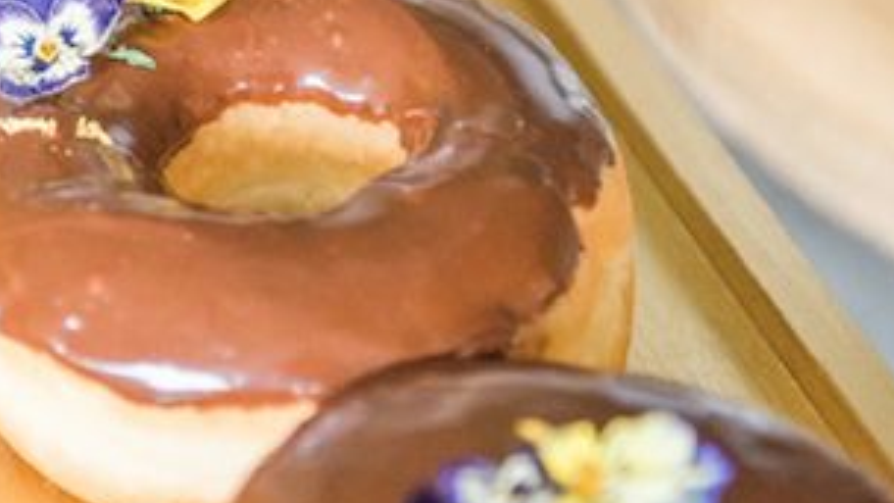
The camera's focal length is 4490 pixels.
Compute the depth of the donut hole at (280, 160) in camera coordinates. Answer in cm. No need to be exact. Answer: The donut hole at (280, 160) is at a depth of 62 centimetres.
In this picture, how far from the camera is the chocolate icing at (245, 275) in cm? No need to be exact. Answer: In this image, the depth of the chocolate icing at (245, 275) is roughly 57 centimetres.
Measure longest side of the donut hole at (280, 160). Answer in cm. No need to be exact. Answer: Based on the photo, the length of the donut hole at (280, 160) is estimated at 3 centimetres.
